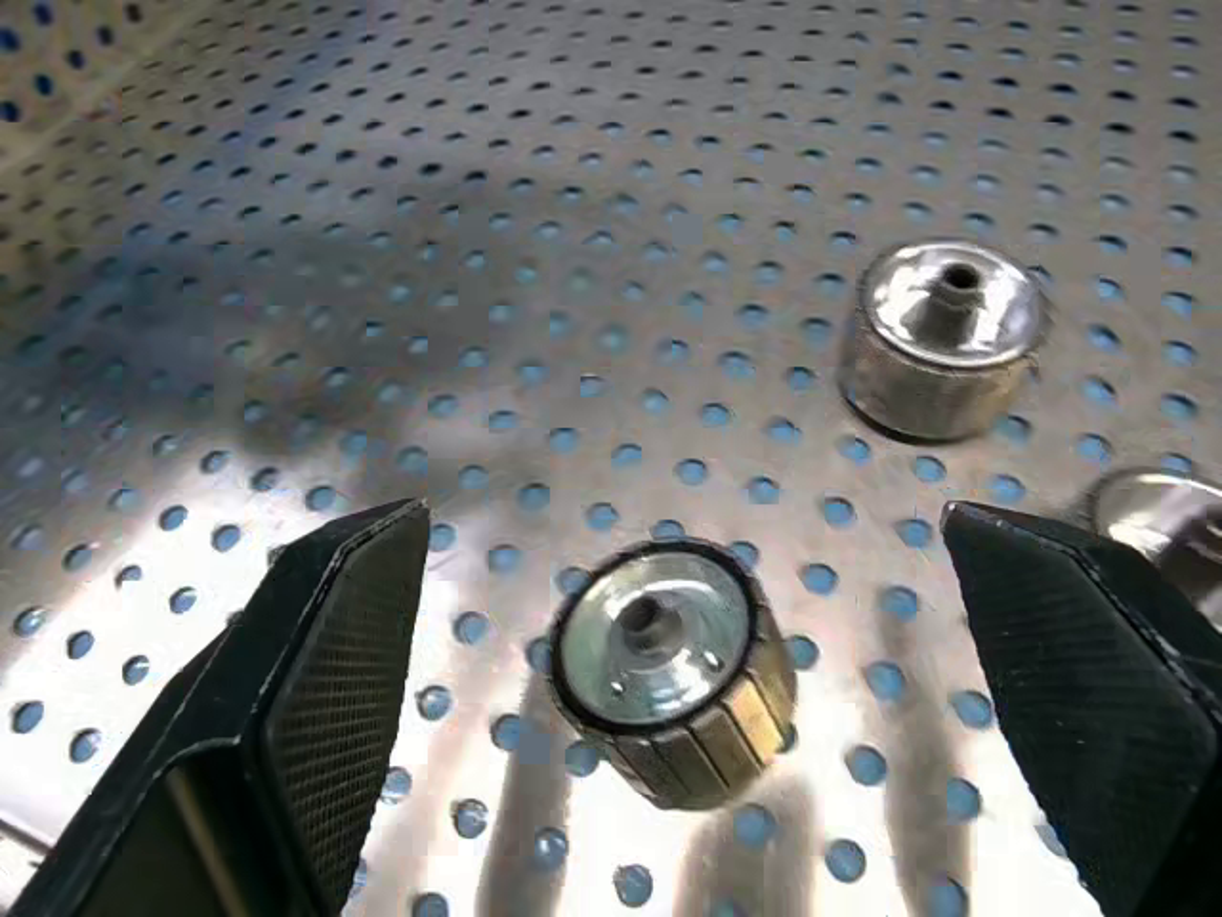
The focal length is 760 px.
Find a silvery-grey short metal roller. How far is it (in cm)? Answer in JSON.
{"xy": [948, 333], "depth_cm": 14.5}
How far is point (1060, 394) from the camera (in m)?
0.158
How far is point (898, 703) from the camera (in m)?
0.129
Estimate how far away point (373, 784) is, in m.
0.079
